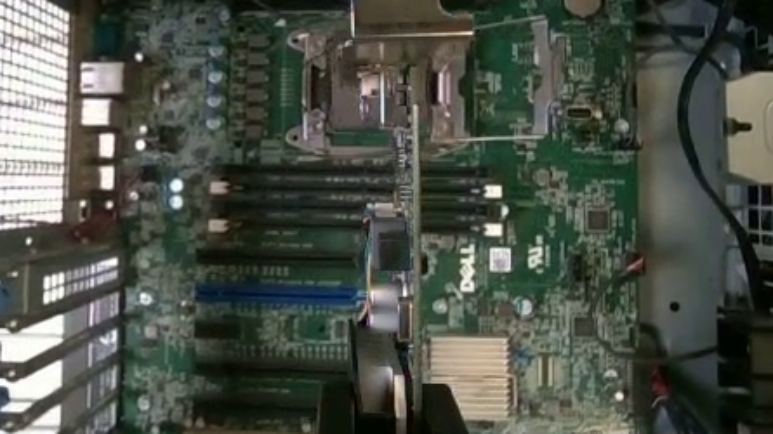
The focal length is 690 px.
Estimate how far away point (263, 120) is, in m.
0.389
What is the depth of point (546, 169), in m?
0.383
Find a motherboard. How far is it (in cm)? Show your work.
Location: (273, 77)
Endpoints: (118, 203), (636, 203)
Apparent size = 636 - 118 = 518 px
True size ≈ 29.2 cm
Depth = focal length × true size / apparent size = 690 × 29.2 / 518 = 38.9 cm
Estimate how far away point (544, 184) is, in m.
0.381
